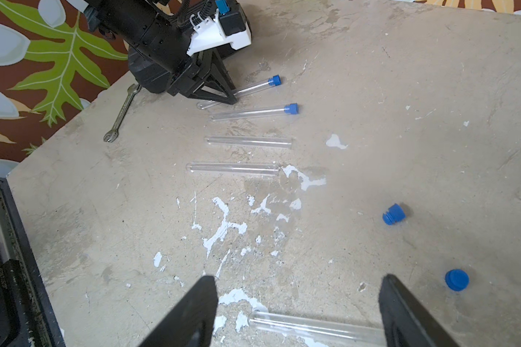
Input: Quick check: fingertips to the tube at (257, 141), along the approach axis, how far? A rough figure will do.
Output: 27cm
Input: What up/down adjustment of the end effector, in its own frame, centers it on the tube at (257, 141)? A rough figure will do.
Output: down 7cm
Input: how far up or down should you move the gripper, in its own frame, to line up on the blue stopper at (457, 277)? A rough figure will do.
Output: down 10cm
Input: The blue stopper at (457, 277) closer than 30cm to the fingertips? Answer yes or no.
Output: yes
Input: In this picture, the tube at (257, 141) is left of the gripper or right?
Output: left
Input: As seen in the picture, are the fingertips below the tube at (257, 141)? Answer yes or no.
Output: yes
